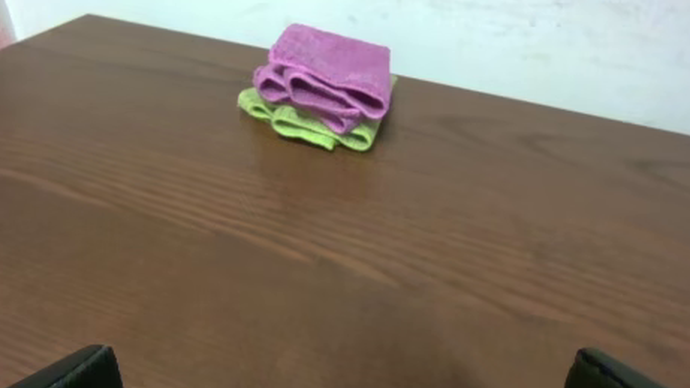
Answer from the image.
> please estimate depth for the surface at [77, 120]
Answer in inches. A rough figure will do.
18 inches.
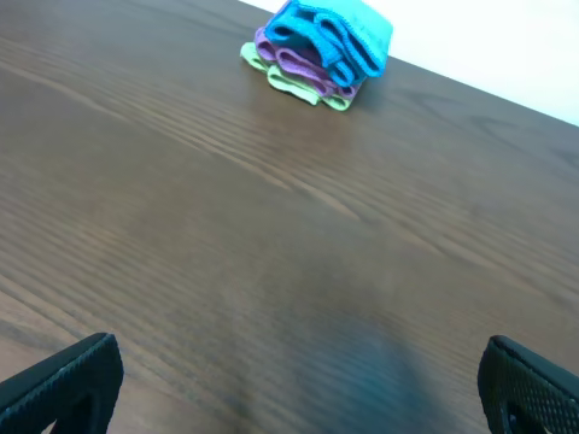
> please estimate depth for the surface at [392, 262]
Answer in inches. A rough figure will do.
12 inches.
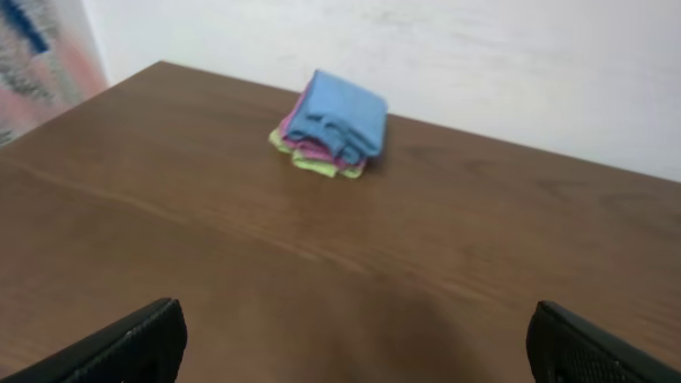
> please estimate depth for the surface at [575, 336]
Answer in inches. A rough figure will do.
3 inches.
